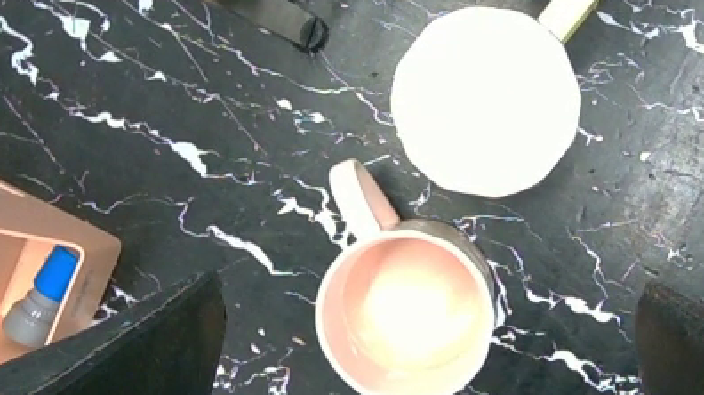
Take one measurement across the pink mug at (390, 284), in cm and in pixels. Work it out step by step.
Physical size ≈ 8.4 cm
Edges: (324, 278), (494, 295)
Size in pixels = √((494 − 324)² + (295 − 278)²) = 171 px
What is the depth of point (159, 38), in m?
0.43
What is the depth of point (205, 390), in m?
0.14
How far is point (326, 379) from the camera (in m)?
0.44
